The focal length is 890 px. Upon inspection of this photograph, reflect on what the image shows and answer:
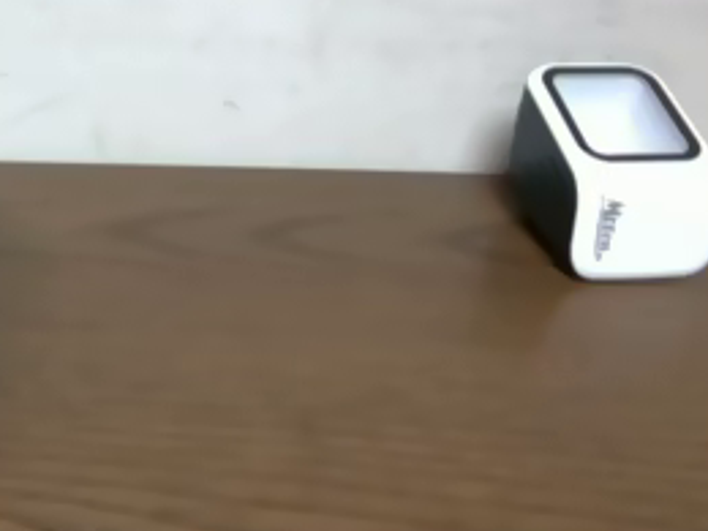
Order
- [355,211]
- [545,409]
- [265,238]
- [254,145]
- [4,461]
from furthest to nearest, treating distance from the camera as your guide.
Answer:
[254,145]
[355,211]
[265,238]
[545,409]
[4,461]

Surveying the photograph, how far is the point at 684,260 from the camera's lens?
532 millimetres

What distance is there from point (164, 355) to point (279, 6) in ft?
0.874

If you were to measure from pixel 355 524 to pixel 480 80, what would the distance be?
0.369m

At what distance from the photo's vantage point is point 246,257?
1.657 feet

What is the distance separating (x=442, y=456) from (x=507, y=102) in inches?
12.72

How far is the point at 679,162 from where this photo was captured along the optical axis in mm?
518

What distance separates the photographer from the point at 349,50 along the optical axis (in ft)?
1.958

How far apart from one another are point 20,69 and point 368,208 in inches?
9.73

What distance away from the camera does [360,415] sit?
0.393 m

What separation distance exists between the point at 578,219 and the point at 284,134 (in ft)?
0.692

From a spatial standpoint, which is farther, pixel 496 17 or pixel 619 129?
pixel 496 17

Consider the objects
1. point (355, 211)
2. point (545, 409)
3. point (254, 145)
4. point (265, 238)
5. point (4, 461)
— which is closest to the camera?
point (4, 461)

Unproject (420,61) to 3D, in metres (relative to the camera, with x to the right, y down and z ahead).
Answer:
(0.040, -0.133, 0.608)

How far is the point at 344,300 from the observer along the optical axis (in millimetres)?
478

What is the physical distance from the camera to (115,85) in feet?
1.907

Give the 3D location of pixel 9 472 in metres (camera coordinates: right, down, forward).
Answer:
(-0.136, 0.082, 0.329)

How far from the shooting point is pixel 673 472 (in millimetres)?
389

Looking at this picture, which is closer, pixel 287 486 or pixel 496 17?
pixel 287 486

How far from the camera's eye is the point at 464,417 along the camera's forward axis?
1.323 ft

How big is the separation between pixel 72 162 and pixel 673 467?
419 mm

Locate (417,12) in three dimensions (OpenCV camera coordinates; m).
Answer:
(0.037, -0.161, 0.593)

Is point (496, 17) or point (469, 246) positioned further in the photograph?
point (496, 17)
